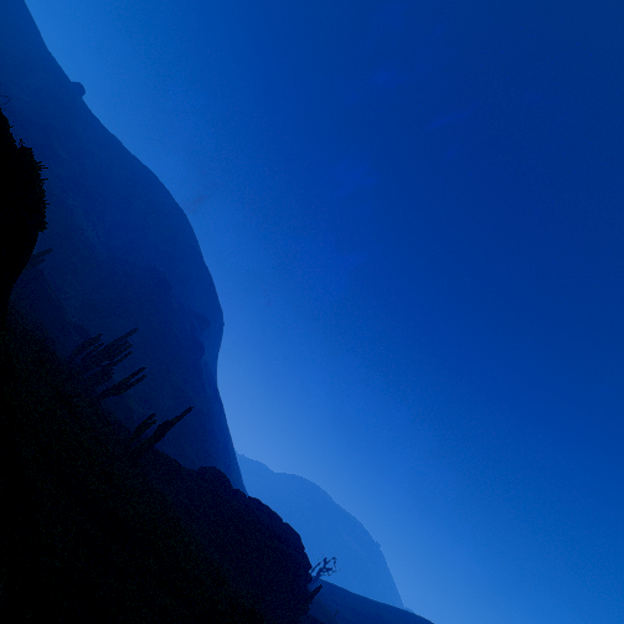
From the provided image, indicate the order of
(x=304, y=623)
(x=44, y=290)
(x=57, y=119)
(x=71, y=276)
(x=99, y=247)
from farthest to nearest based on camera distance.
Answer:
1. (x=57, y=119)
2. (x=99, y=247)
3. (x=71, y=276)
4. (x=44, y=290)
5. (x=304, y=623)

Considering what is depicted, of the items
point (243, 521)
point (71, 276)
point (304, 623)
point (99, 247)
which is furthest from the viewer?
point (99, 247)

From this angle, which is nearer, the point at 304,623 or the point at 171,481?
the point at 171,481

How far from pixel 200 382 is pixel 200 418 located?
422 inches

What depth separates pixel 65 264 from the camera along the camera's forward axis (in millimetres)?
60465

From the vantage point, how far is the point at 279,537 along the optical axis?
1200 inches

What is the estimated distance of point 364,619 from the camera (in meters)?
69.0

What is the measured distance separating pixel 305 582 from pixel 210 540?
12.5 metres

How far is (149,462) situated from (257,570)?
10.5 m

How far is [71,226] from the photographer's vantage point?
67.0 meters

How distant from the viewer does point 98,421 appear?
2090cm

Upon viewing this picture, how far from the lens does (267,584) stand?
89.2 feet

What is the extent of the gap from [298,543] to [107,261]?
61236mm

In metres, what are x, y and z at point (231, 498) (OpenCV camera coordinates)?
(-6.31, 14.71, 31.34)

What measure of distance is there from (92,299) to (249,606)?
56353 mm

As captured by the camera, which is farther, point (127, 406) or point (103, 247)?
point (103, 247)

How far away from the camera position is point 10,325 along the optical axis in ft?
55.7

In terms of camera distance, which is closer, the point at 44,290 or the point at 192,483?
the point at 192,483

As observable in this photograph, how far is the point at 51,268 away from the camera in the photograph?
5754 centimetres

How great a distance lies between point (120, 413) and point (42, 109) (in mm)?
70060

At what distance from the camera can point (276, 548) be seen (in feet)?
95.1

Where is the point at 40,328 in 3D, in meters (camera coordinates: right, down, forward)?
(-20.46, 1.26, 31.11)

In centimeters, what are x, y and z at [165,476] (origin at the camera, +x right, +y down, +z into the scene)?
(-1029, 1168, 2834)
